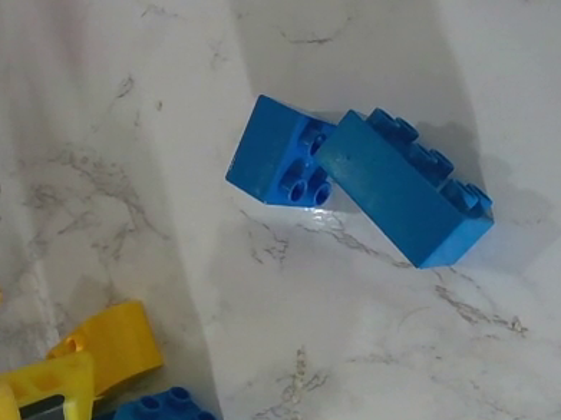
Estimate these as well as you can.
If the yellow lego brick at column 118, row 339 is your reference, is the glossy blue lego brick at column 434, row 217 up or down in this image?
up

In the image, does the glossy blue lego brick at column 434, row 217 appear to the left of the gripper? Return a boolean.
false

Toward the yellow lego brick at column 118, row 339: must the glossy blue lego brick at column 434, row 217 shift left or right in the frame?
left

